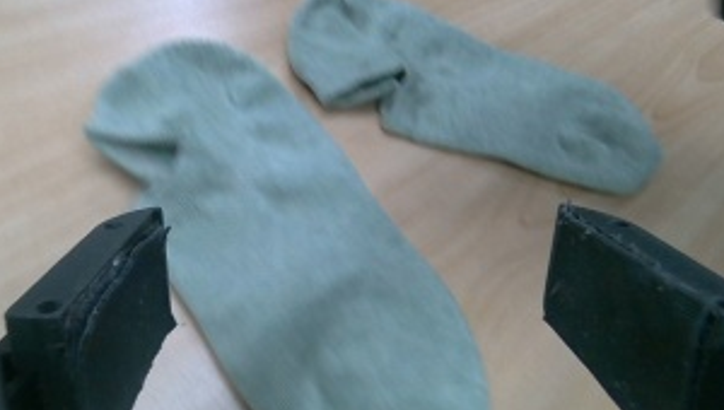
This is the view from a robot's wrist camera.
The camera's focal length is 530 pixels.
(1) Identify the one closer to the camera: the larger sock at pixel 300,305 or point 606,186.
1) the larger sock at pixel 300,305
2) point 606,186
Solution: 1
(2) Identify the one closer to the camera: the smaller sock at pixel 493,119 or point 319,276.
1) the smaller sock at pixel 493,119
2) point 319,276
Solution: 2
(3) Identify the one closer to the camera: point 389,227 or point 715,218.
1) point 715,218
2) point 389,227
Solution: 2
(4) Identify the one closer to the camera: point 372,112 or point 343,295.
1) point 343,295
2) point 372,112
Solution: 1
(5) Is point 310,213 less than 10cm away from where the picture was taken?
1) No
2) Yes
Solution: 1
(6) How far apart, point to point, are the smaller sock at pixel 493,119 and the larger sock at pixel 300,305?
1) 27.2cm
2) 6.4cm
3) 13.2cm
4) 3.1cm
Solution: 3
